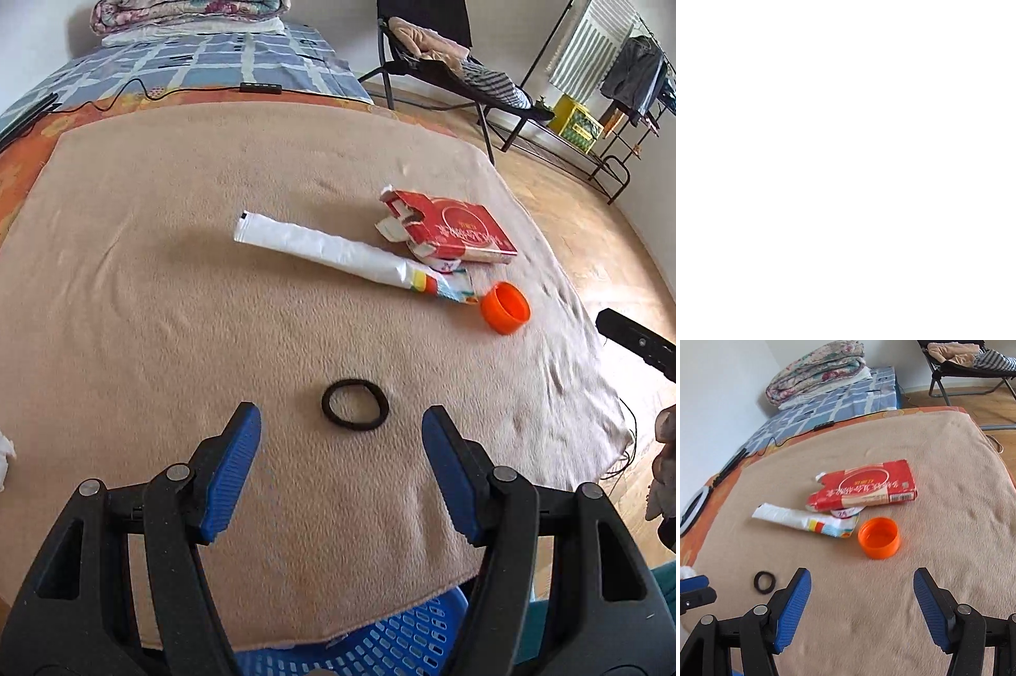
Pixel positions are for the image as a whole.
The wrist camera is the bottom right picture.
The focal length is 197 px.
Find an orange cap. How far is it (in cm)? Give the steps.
Pixel: (879, 537)
Edge pixels: (873, 517), (884, 559)
Apparent span = √((884 − 873)² + (559 − 517)²) = 43 px
True span ≈ 5.1 cm
Depth = focal length × true span / apparent span = 197 × 5.1 / 43 = 23.4 cm
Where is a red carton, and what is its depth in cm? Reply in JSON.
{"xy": [866, 490], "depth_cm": 25.5}
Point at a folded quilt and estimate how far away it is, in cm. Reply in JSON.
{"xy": [818, 372], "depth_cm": 98.4}
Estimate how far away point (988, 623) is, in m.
0.066
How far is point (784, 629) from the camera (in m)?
0.070
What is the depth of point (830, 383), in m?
1.052
